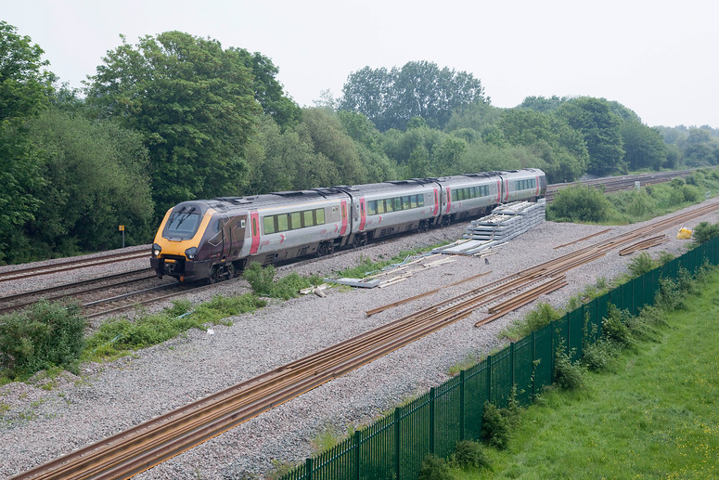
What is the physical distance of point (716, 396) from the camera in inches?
563

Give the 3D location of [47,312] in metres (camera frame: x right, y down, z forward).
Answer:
(-7.60, 1.76, 15.55)

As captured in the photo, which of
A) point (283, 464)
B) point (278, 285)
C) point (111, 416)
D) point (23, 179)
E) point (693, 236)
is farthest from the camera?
point (693, 236)

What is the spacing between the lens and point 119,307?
65.6 ft

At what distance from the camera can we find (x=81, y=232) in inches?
1316

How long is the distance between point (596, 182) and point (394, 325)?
62.7 meters

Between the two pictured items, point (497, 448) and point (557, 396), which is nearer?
point (497, 448)

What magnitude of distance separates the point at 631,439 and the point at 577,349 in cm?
394

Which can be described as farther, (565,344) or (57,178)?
(57,178)

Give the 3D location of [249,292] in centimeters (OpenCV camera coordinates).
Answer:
(-382, 183, 2207)

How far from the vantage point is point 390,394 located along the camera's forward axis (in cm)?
1317

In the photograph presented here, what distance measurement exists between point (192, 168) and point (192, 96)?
4.35 meters

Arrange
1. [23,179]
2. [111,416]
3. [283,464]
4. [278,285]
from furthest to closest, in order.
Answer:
[23,179] > [278,285] > [111,416] > [283,464]

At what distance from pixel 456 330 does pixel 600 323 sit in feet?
12.9

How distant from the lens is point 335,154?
52089 millimetres

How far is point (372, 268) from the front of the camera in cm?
2804

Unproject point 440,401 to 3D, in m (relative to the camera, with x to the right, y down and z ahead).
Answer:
(1.36, 2.72, 10.75)

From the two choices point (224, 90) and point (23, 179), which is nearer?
point (23, 179)

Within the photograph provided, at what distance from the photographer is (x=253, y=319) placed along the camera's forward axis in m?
19.6

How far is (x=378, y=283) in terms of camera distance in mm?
24509

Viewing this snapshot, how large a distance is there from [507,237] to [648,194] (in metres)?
27.3

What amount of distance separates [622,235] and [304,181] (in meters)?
22.4

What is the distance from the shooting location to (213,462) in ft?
33.1
